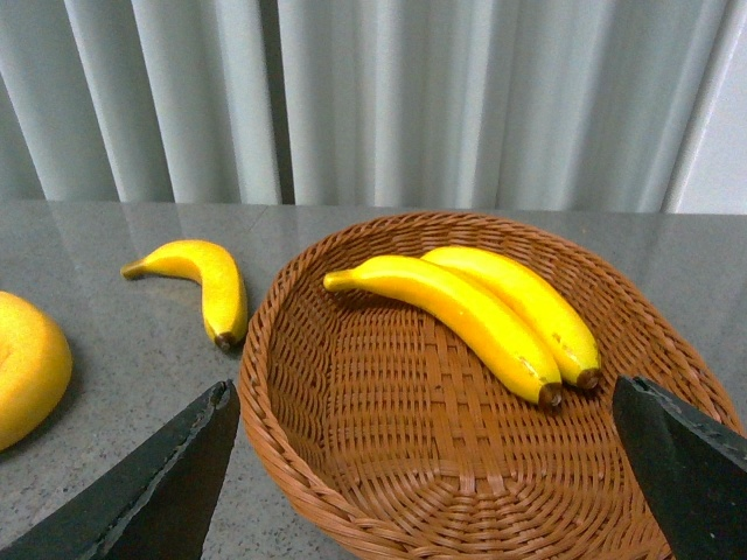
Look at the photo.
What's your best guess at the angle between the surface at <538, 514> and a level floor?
7 deg.

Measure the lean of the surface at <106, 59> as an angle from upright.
2 deg.

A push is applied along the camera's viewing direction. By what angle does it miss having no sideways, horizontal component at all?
61 deg.

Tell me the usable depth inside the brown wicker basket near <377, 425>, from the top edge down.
0.056 m.

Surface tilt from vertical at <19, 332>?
88 deg.

